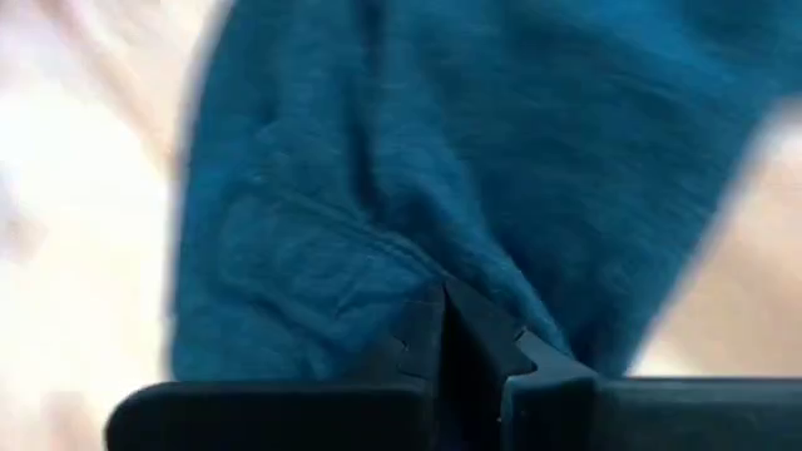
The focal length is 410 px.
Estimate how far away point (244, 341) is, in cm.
14.4
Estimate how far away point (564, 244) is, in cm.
11.4
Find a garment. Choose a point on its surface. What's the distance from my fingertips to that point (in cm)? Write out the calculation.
Where the fingertips would meet: at (444, 297), depth ≈ 10.9 cm
Garment: at (489, 143), depth ≈ 12.2 cm
Ahead = object depth − fingertip depth = 12.2 − 10.9 = 1.3 cm
Right of the fingertips ≈ 1.5 cm
Down from the fingertips ≈ -4.4 cm
Total distance = √(ahead² + right² + down²) = √(1.3² + 1.5² + (-4.4)²) = 4.8 cm
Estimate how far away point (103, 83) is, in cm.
19.2
